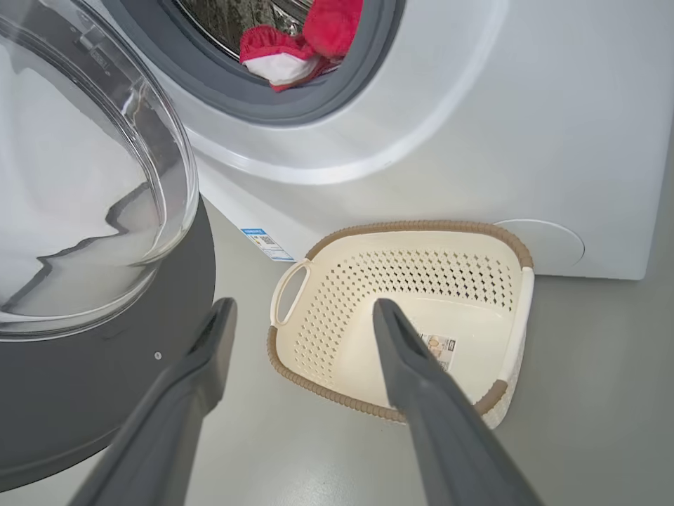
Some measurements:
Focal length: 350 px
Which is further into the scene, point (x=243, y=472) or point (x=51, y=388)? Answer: point (x=243, y=472)
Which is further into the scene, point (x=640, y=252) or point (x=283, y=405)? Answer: point (x=283, y=405)
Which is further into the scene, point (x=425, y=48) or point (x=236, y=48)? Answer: point (x=236, y=48)
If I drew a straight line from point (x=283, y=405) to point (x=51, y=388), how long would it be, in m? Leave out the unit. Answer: 0.397
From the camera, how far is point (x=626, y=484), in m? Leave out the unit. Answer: 0.326
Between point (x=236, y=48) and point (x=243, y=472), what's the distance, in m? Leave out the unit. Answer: 0.627
